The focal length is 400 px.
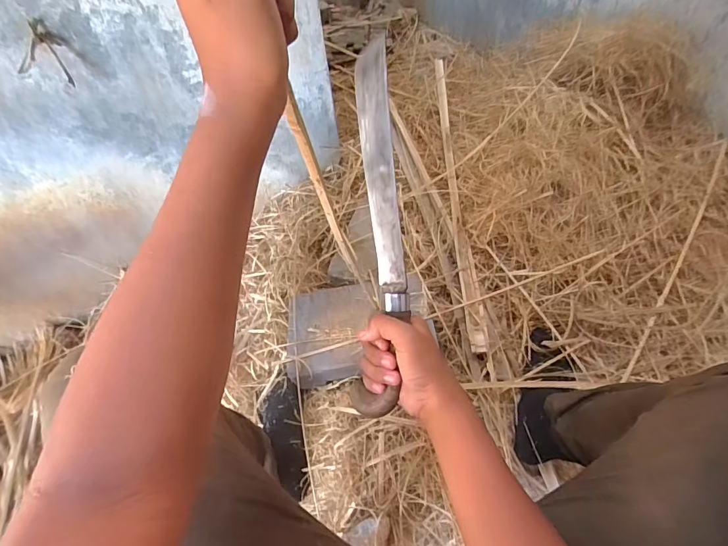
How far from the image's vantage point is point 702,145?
2.628 ft

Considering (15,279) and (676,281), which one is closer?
(676,281)

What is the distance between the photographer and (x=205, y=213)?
9.19 inches

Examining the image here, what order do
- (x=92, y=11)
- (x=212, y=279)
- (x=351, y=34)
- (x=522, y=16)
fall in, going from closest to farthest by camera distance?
(x=212, y=279), (x=92, y=11), (x=522, y=16), (x=351, y=34)

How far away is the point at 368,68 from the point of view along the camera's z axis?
42.4 cm

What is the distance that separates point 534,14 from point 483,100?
0.259m

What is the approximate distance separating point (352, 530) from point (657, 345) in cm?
62.0

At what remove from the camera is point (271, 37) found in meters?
0.229

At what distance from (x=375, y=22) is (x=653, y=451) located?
64.92 inches

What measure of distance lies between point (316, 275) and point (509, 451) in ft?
1.663

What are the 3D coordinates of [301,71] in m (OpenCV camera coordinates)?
(-0.122, -0.397, 0.789)

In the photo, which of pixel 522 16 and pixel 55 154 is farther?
pixel 522 16

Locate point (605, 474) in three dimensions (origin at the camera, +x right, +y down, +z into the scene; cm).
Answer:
(21.3, 17.8, 35.5)

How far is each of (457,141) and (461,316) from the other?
479 mm

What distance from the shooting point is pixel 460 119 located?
40.91 inches

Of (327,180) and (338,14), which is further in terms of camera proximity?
(338,14)

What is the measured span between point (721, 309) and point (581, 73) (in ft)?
1.847

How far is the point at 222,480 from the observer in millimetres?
387

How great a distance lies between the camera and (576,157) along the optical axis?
82.0 centimetres

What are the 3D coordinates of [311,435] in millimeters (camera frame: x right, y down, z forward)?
(-97, 301, 744)

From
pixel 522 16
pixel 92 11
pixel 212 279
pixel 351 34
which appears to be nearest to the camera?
pixel 212 279

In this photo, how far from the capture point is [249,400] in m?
0.794

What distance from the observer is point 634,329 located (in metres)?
0.740
